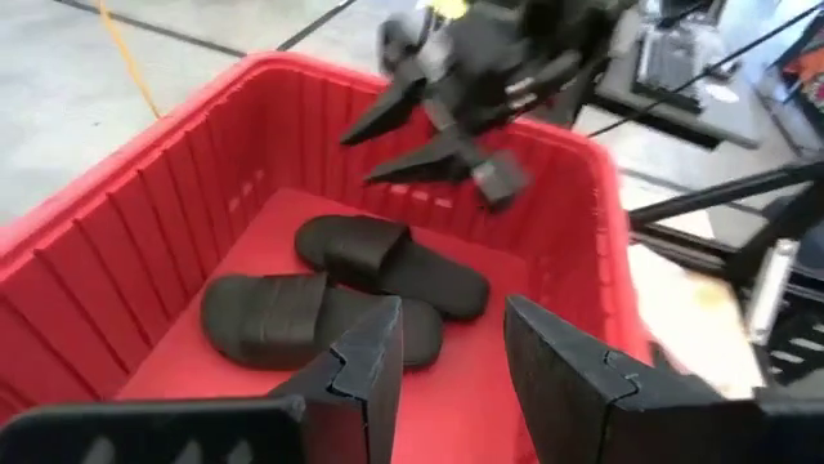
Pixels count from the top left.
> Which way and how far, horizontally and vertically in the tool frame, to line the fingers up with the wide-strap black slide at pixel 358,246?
left 8.0cm; down 12.7cm
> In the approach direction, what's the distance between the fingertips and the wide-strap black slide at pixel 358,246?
37.1cm
